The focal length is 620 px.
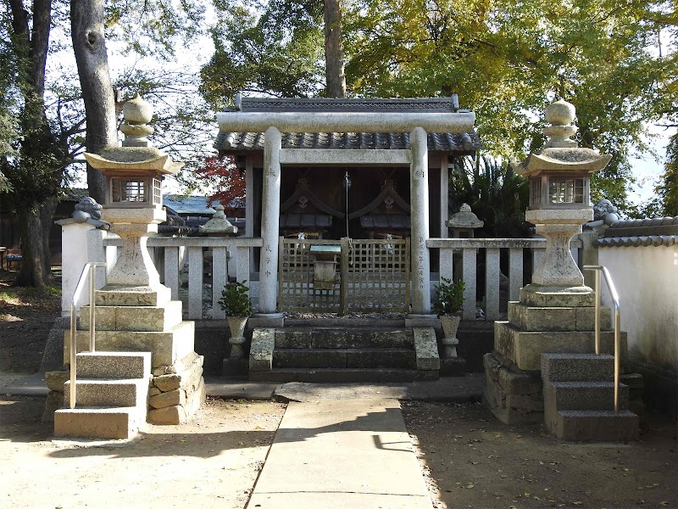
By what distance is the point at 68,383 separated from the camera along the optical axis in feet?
17.5

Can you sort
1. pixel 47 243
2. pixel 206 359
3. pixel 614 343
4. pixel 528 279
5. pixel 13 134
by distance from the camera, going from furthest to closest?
pixel 47 243 → pixel 13 134 → pixel 528 279 → pixel 206 359 → pixel 614 343

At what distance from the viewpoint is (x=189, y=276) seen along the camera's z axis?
26.9ft

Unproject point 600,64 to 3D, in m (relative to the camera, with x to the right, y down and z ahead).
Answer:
(5.91, -4.28, 13.95)

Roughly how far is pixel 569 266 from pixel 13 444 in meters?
5.27

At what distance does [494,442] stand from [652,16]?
12.8m

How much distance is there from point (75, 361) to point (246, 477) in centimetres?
201

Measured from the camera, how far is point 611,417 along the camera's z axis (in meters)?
5.23

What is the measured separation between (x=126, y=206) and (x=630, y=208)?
44.2ft

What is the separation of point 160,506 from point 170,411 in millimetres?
1929

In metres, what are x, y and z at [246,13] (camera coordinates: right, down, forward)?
(-3.00, -7.80, 19.95)

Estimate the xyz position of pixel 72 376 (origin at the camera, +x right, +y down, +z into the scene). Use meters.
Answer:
(-2.27, 1.04, 5.26)

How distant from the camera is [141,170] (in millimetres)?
5984

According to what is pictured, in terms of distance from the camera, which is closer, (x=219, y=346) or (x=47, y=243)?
(x=219, y=346)

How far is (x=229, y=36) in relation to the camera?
19.6m

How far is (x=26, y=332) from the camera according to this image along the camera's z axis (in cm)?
1131

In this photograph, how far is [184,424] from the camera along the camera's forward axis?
5809mm

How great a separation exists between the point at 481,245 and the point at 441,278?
0.68 meters

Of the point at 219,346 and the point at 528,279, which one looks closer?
the point at 219,346

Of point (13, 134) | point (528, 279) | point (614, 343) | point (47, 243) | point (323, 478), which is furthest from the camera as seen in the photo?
point (47, 243)

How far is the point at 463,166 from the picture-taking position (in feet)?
47.0

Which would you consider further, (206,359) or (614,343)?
(206,359)

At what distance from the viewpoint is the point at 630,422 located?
5.25 meters
